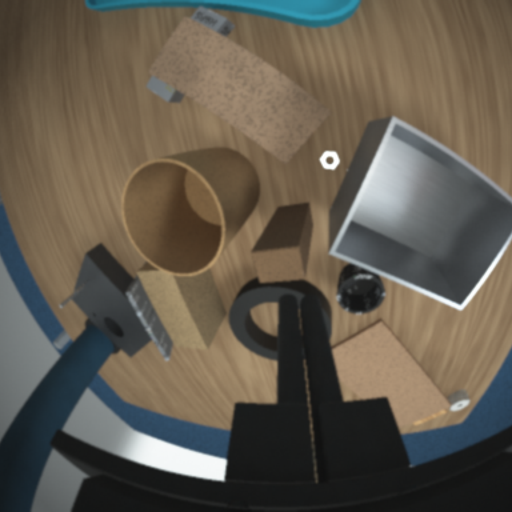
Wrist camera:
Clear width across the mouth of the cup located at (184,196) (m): 0.076
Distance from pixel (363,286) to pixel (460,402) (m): 0.313
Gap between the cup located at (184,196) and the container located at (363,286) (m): 0.098
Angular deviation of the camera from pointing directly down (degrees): 32
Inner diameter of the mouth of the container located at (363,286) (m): 0.038
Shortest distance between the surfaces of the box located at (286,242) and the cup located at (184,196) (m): 0.017
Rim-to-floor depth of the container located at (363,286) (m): 0.024
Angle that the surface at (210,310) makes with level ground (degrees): 90
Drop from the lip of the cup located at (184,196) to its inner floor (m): 0.085
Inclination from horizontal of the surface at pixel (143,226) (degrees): 90
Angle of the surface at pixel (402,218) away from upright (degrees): 90
